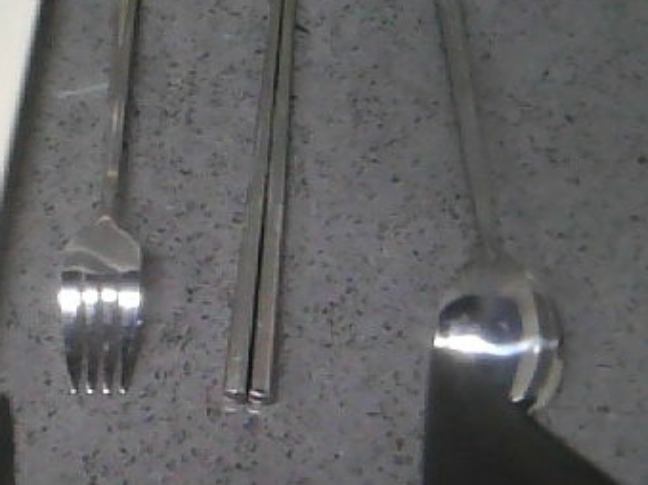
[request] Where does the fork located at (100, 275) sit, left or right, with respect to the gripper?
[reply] Left, judging by the image.
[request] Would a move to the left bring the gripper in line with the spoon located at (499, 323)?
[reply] No.
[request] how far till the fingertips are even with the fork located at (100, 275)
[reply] About 163 mm.
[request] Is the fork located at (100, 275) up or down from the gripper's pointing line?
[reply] Move down.
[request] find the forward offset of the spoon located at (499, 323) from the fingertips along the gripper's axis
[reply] 152 mm forward.
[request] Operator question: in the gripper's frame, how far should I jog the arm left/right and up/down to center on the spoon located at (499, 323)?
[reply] Go 83 mm right and 63 mm down.
